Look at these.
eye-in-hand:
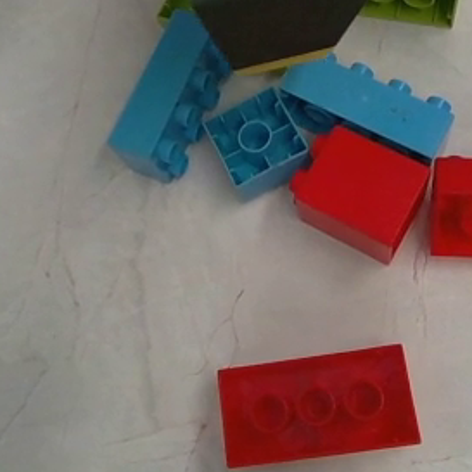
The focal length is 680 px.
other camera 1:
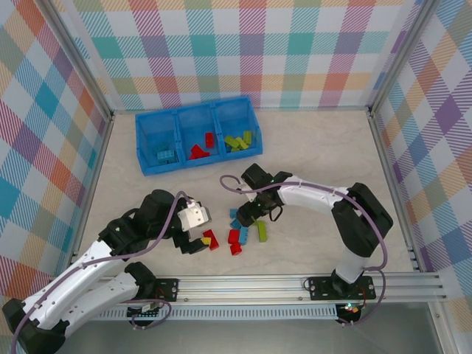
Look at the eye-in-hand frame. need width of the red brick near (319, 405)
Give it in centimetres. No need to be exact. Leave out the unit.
3
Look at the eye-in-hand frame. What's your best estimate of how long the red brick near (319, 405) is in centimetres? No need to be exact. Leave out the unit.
6
